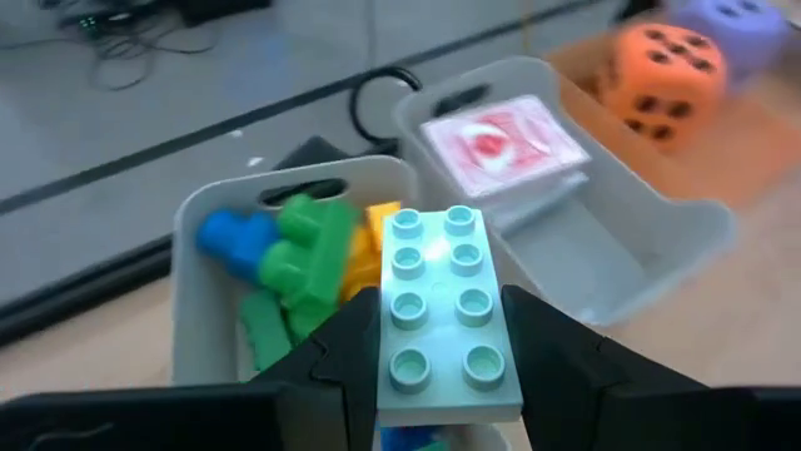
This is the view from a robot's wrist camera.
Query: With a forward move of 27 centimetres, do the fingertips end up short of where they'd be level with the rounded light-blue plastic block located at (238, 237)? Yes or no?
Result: no
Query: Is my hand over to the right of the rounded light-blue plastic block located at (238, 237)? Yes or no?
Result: yes
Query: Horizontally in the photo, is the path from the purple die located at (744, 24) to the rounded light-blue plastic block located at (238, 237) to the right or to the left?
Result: left
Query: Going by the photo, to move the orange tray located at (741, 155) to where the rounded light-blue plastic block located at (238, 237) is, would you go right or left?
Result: left
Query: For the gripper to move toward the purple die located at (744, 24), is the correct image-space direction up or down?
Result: up
